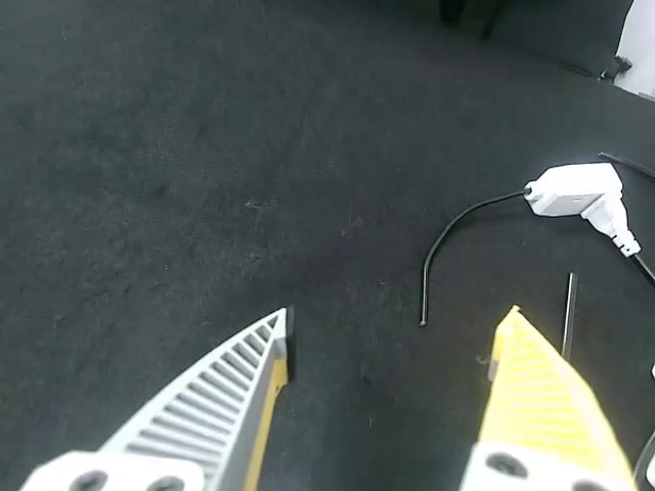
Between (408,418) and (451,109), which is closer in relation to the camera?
(408,418)

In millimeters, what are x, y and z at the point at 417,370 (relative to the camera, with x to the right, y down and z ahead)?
(49, 64, 225)

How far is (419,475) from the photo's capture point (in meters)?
0.199

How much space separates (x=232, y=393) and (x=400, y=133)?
0.835 ft

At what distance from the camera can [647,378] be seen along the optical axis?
0.248m

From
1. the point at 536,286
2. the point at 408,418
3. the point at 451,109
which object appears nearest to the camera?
the point at 408,418

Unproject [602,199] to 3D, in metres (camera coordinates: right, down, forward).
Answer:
(0.177, -0.024, 0.289)

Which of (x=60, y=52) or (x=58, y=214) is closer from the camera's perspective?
(x=58, y=214)

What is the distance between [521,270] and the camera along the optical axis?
271 millimetres

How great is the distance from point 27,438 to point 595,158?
38.1cm

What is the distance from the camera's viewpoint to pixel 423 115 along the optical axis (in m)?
0.331

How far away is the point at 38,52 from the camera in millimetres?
292

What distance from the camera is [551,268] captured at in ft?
0.907

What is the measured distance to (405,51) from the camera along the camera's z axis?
370mm

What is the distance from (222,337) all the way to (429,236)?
131mm

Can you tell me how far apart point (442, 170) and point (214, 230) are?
0.154 metres

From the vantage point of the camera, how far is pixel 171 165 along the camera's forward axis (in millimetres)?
263

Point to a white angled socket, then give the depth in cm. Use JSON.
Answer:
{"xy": [574, 190], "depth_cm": 28.3}
